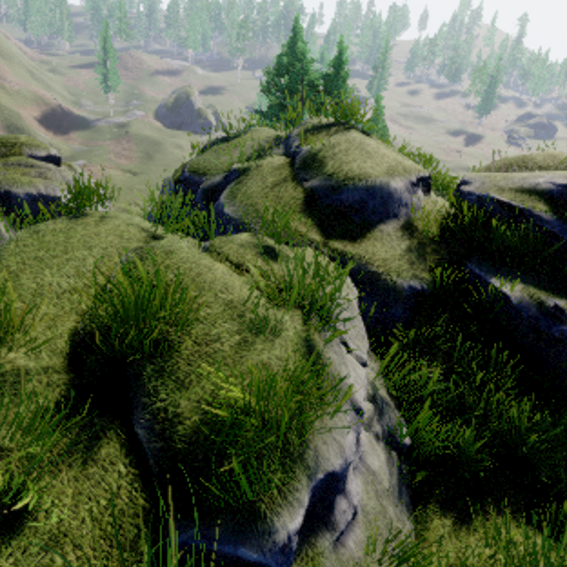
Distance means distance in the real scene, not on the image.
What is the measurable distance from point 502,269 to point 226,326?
5.29 meters

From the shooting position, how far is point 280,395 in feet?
15.4

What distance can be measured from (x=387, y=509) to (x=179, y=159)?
2956 inches

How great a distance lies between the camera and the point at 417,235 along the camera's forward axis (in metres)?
9.79

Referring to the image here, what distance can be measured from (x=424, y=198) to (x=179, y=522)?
341 inches

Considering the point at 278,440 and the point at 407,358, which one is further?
the point at 407,358

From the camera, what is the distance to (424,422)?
6.91m

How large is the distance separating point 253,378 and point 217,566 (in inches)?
56.8

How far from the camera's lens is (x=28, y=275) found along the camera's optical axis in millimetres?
5689

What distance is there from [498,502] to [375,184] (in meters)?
4.96

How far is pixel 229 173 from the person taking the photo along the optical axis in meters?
10.9

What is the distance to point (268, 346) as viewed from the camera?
201 inches

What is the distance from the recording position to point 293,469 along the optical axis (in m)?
3.98

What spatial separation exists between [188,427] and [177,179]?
876 centimetres

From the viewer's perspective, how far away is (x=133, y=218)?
810 cm

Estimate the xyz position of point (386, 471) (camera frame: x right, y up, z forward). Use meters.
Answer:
(1.12, -2.06, 6.32)

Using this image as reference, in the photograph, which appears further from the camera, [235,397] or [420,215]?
[420,215]

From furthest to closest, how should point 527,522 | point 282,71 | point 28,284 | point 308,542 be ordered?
point 282,71 > point 527,522 > point 28,284 > point 308,542

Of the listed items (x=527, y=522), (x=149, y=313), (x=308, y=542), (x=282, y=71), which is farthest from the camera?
(x=282, y=71)

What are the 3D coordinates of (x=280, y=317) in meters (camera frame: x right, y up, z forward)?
(-0.03, -0.32, 5.53)

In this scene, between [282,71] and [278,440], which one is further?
[282,71]

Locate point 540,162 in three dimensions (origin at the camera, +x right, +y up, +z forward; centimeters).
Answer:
(779, 365, 1776)

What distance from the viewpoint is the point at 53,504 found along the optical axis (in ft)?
12.2
